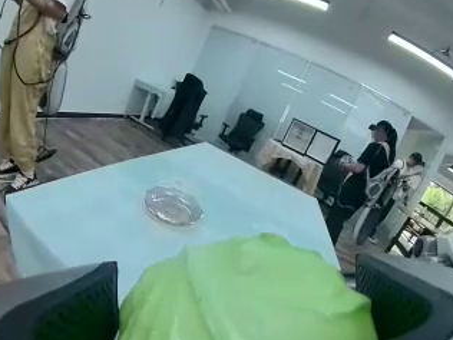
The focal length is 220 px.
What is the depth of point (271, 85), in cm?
417.6
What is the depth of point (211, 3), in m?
4.00
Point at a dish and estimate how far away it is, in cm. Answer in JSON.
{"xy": [175, 207], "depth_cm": 56.3}
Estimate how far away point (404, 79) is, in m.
3.50
